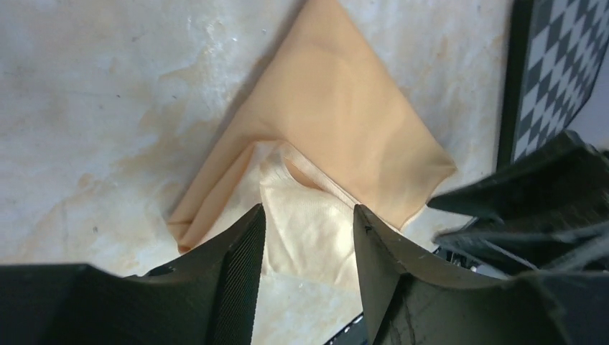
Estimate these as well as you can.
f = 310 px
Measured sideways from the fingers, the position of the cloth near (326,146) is 1.2 cm to the right.
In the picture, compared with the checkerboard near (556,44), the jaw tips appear lower.
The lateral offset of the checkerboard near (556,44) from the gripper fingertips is 29.9 cm to the right.
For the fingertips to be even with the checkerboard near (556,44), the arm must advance 27.7 cm.
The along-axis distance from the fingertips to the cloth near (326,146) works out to 7.7 cm.
